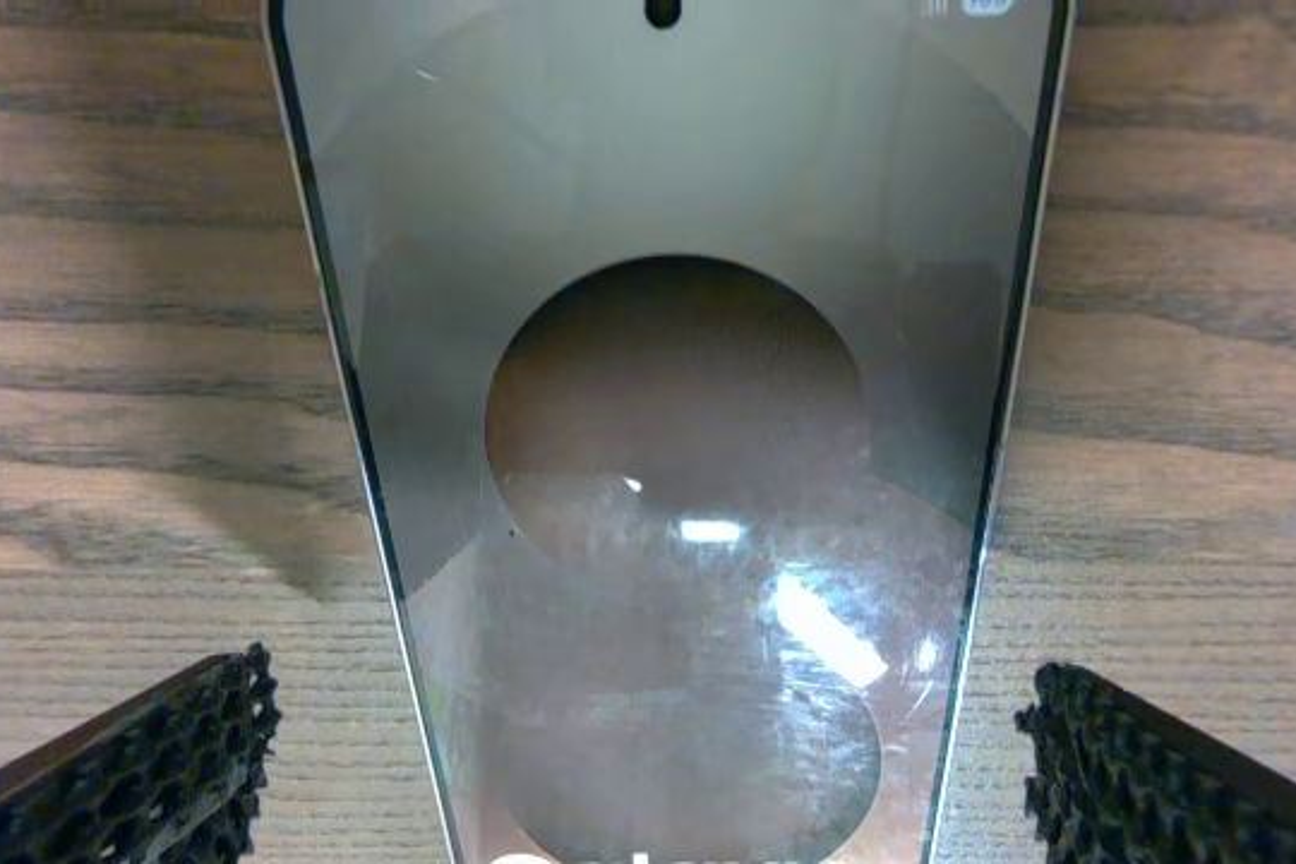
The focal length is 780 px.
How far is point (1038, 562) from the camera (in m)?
0.113
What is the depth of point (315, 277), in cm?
9.4
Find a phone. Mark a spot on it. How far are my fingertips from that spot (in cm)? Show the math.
Where the fingertips would meet: pixel (659, 708), depth ≈ 9.5 cm
Phone: pixel (675, 205), depth ≈ 8.9 cm
Ahead = object depth - fingertip depth = 8.9 - 9.5 = -0.6 cm
Right of the fingertips ≈ 0.2 cm
Down from the fingertips ≈ -6.0 cm
Straight-line distance = sqrt(ahead^2 + right^2 + down^2) = sqrt((-0.6)^2 + 0.2^2 + (-6.0)^2) = 6.0 cm
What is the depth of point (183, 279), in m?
0.094
